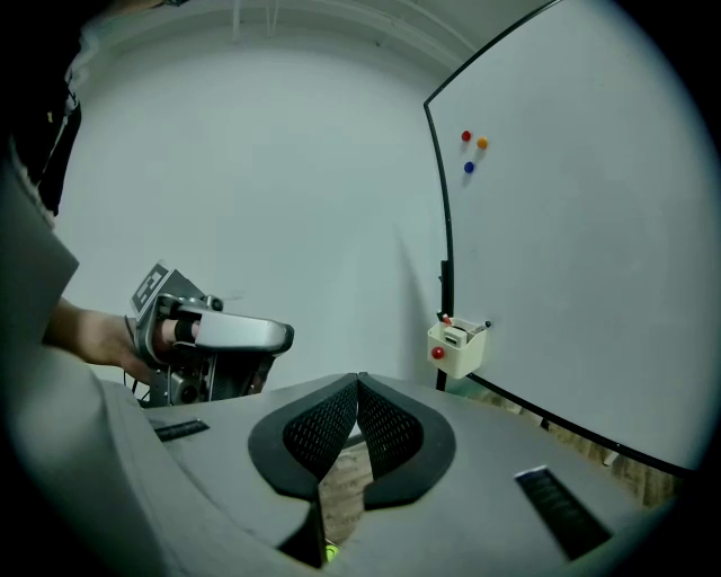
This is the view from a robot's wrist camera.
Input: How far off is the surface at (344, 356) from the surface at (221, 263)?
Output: 711 mm
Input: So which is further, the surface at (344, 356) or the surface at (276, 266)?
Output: the surface at (344, 356)
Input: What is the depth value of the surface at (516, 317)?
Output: 278 mm
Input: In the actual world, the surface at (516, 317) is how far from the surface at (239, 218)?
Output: 961 mm
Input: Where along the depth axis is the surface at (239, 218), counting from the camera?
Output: 601 mm
